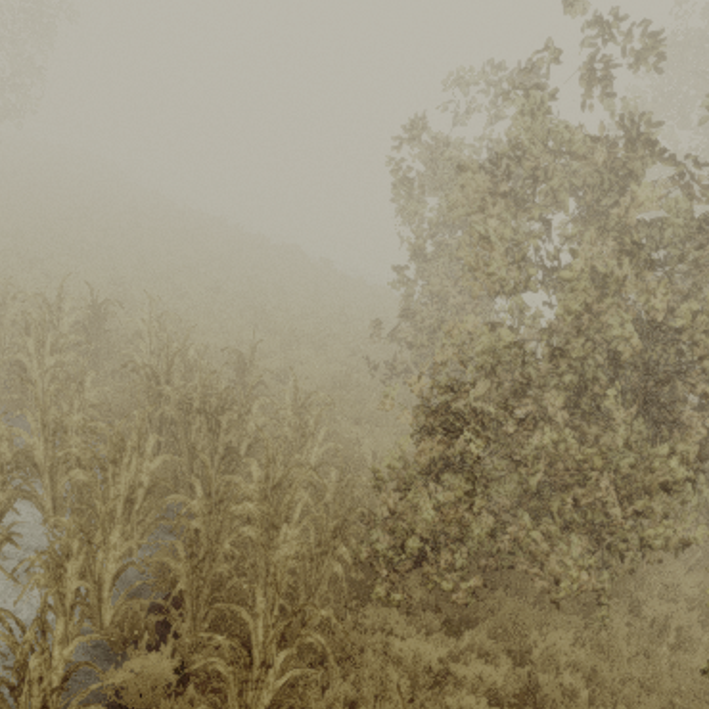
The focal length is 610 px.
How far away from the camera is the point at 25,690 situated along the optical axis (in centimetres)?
356

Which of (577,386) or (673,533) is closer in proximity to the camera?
(673,533)

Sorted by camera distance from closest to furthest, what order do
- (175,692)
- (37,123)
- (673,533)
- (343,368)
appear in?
(175,692)
(673,533)
(343,368)
(37,123)

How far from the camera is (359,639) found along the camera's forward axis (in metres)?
5.66

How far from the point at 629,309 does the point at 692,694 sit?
384cm

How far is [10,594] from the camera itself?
19.2ft

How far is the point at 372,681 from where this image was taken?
207 inches

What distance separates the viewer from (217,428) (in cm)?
738

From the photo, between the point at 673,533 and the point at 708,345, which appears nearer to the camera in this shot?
the point at 708,345

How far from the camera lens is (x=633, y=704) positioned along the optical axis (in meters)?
5.70

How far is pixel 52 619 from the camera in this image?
5.65m

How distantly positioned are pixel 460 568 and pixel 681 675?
2.56 m

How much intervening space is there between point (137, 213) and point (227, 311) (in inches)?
543

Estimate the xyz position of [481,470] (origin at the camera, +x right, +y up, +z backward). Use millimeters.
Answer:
(1365, -1272, -6517)

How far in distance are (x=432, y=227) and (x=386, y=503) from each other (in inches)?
210

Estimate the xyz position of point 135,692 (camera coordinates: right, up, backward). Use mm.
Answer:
(-1812, -2785, -4629)

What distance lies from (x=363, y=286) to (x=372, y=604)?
55.3 ft

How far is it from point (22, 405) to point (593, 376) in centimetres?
800

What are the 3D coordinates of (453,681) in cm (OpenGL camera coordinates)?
(93, -306, -535)

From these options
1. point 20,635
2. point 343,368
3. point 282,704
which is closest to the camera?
point 282,704

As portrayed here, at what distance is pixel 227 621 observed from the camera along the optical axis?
554 centimetres

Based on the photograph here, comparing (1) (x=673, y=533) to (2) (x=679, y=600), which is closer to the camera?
(1) (x=673, y=533)
